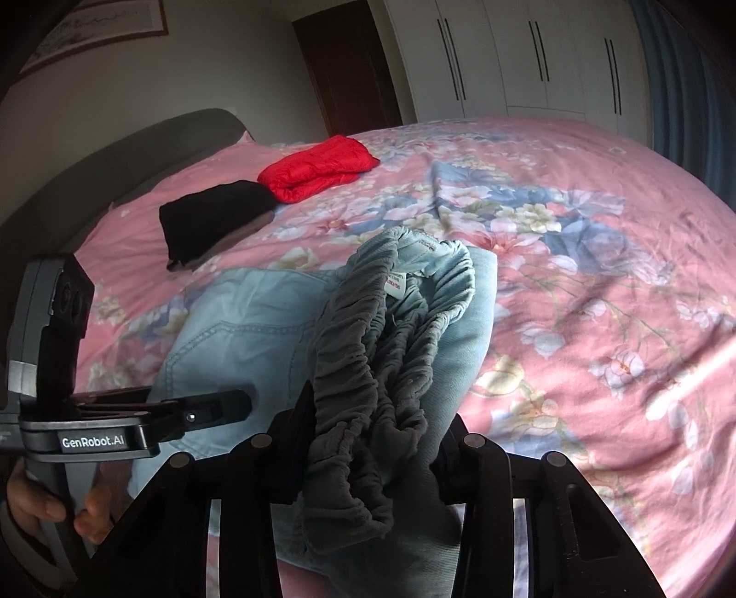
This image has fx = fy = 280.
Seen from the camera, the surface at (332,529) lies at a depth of 6.4 centimetres.
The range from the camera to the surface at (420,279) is 13.8 centimetres.
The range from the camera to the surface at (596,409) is 12.8 centimetres.
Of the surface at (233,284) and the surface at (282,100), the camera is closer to the surface at (233,284).
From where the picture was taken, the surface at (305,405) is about 9.4 centimetres away.
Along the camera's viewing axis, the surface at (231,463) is 6.6 centimetres out.
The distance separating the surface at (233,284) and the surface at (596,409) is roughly 27.4 centimetres.
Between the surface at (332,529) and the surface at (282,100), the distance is 301.6 centimetres.
